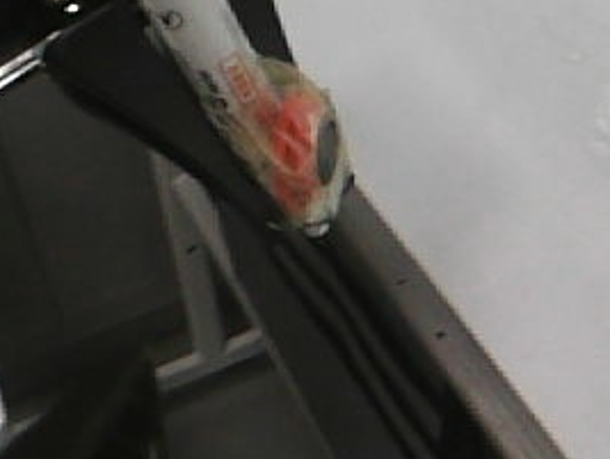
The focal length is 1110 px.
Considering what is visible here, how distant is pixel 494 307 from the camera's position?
1.435ft

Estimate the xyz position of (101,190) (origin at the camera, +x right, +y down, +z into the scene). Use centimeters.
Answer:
(-21.7, -4.3, 123.4)

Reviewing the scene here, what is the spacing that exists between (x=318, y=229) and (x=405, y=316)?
0.20m

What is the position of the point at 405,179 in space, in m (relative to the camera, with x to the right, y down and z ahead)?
(0.044, -0.022, 0.487)

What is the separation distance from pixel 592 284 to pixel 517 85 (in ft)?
0.30

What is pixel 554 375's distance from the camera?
1.353 feet

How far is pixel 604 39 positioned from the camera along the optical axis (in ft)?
1.38

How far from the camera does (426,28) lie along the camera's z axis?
1.629ft

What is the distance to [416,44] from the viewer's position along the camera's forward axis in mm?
499

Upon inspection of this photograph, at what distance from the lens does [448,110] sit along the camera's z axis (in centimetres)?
47.7

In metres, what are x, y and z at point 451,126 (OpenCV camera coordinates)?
(0.062, -0.044, 0.474)

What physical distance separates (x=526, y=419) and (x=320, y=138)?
19.7 centimetres

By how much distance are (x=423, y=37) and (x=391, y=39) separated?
20 mm

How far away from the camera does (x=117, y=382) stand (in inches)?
4.14

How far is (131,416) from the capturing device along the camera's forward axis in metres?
0.10

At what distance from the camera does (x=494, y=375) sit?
42.6cm
